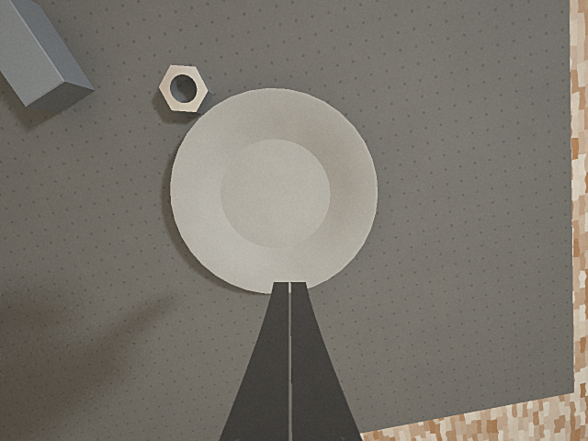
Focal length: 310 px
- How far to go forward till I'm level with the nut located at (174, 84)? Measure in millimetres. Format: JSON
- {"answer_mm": 132}
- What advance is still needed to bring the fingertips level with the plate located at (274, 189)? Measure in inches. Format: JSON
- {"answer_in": 5.3}
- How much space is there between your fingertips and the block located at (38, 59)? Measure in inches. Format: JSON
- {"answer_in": 9.2}
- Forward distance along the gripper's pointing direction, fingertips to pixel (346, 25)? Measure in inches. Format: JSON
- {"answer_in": 5.6}
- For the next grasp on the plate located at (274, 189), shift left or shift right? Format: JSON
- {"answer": "left"}
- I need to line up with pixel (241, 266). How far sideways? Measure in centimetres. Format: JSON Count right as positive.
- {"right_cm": -4.2}
